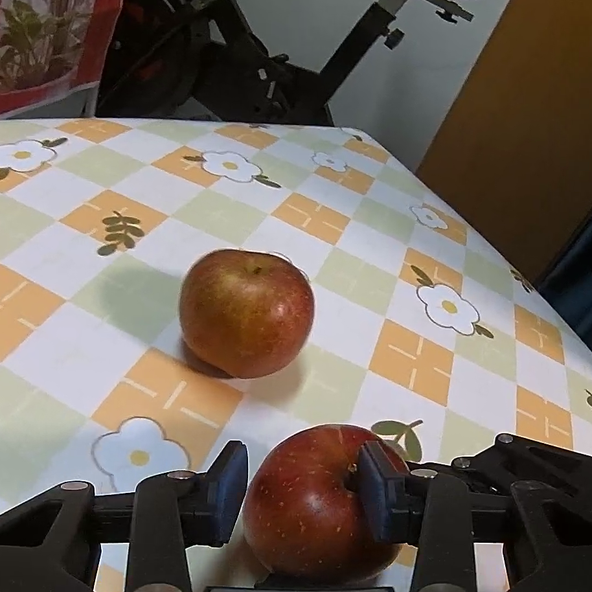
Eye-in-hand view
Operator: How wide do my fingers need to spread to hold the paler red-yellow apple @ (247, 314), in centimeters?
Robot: 6.4 cm, roughly.
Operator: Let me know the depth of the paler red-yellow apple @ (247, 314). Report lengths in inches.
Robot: Roughly 8.3 in from the viewpoint.
